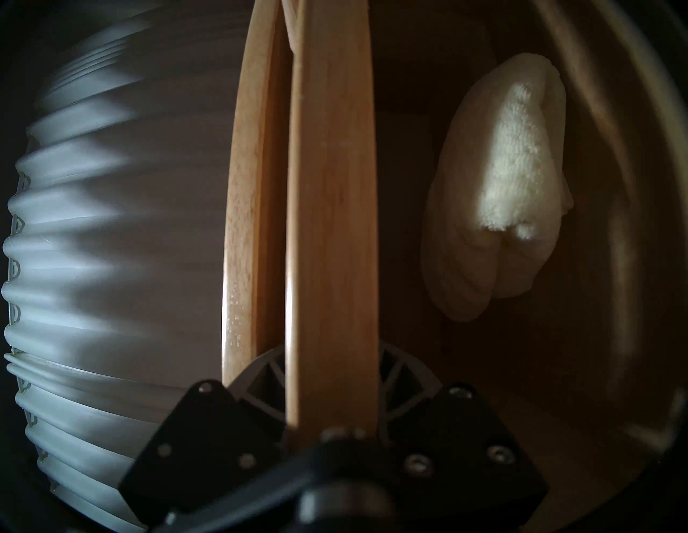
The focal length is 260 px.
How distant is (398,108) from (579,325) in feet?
1.161

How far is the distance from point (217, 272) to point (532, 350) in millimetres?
975

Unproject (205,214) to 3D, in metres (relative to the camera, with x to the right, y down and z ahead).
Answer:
(-0.514, -0.192, 0.963)

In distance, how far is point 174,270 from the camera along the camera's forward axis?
0.954 metres

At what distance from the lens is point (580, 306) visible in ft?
0.508

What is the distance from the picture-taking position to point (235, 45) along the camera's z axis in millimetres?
962

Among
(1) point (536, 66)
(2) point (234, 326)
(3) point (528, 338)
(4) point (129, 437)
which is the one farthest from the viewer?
(4) point (129, 437)

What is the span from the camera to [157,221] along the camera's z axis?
0.966 m

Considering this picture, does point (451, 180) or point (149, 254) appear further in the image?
point (149, 254)

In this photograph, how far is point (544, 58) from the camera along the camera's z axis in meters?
0.144

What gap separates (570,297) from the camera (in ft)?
0.539

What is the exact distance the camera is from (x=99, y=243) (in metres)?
0.957

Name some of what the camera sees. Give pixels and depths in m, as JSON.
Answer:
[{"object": "cream-white towel", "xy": [513, 179], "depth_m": 0.112}]

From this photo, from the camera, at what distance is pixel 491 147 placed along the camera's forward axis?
0.404 ft

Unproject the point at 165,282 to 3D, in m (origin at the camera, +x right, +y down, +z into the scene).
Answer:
(-0.675, 0.066, 0.949)

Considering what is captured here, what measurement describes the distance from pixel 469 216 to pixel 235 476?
0.148m

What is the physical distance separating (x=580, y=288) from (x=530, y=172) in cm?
10.7

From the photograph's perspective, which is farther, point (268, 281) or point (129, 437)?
point (129, 437)
